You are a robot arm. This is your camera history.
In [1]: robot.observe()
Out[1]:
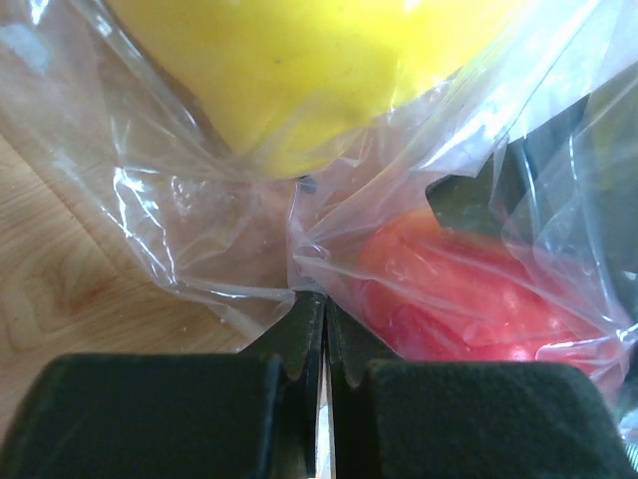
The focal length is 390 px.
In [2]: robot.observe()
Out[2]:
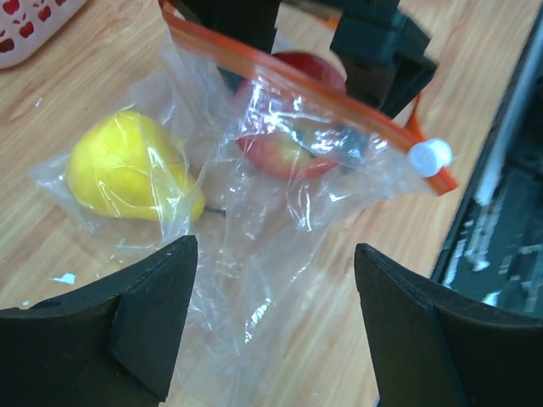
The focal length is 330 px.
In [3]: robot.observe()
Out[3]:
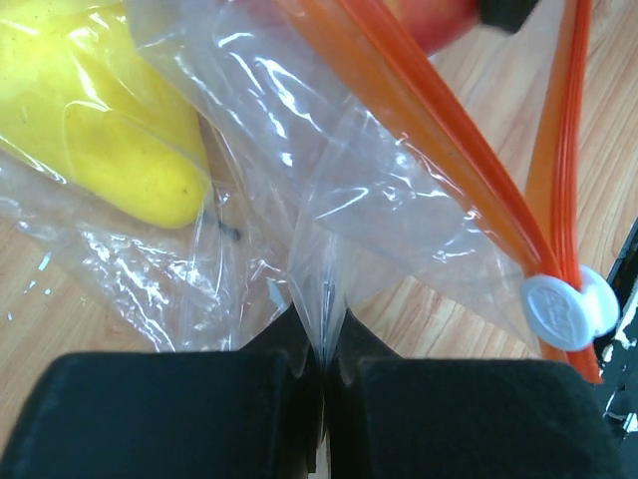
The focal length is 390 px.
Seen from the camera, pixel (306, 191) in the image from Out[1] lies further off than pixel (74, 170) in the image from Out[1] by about 3.7 centimetres.
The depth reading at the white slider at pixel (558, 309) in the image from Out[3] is 7.3 centimetres.
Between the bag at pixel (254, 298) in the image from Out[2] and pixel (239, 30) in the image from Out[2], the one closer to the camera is pixel (239, 30) in the image from Out[2].
